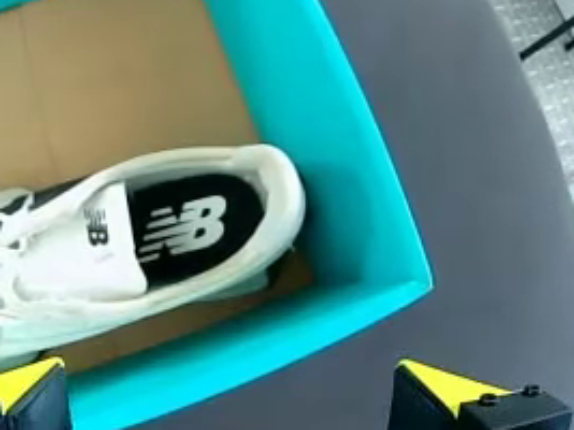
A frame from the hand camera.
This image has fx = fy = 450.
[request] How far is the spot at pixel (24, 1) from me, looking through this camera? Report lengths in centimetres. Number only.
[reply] 28.6
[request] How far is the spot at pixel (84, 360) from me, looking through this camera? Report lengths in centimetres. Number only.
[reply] 27.4
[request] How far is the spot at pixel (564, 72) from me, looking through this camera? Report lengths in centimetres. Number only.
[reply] 156.6
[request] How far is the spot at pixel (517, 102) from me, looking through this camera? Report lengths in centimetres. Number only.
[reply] 42.4
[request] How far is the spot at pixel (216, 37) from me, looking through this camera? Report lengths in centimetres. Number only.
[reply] 33.1
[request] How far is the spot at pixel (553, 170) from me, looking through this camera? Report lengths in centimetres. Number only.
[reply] 42.5
